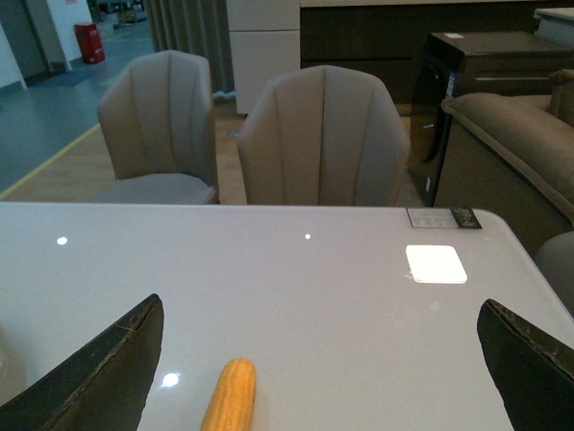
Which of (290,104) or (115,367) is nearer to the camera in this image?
(115,367)

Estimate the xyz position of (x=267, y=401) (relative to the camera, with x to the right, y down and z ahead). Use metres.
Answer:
(-0.022, 0.209, 0.422)

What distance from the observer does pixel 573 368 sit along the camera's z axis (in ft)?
0.235

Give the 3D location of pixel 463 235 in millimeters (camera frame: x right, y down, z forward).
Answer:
(336, 38, 722)

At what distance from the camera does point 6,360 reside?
0.364m

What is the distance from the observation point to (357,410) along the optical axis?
42.1cm

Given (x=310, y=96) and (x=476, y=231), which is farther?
(x=310, y=96)

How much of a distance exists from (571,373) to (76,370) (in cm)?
9.3

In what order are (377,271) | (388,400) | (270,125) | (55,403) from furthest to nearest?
(270,125), (377,271), (388,400), (55,403)

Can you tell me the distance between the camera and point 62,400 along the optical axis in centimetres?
6.3

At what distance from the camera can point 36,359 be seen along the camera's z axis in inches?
19.14

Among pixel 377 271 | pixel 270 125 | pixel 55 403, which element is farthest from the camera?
pixel 270 125

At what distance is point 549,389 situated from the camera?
74mm

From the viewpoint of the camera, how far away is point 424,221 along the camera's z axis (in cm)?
76.7

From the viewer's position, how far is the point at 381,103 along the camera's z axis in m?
0.996

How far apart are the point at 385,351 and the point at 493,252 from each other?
12.61 inches

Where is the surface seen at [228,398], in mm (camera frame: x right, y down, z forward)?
(-58, 183, 376)

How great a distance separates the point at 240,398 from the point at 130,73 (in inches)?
47.40

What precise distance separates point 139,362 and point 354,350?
0.452 m

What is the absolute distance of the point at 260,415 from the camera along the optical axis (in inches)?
16.04

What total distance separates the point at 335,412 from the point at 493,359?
1.221 feet

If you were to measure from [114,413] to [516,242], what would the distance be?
775mm
